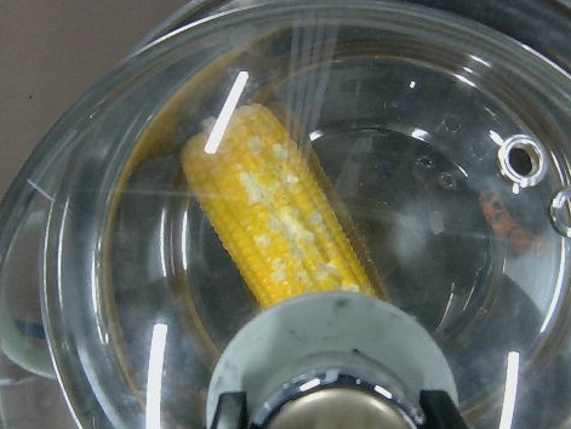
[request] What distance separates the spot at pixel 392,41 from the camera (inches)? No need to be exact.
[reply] 8
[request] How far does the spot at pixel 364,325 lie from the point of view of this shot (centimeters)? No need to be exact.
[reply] 15
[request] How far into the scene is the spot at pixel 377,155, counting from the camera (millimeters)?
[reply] 268
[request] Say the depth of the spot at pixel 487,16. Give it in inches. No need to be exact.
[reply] 7
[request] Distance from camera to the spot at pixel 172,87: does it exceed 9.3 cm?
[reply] yes
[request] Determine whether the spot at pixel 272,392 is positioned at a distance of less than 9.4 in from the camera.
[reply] yes
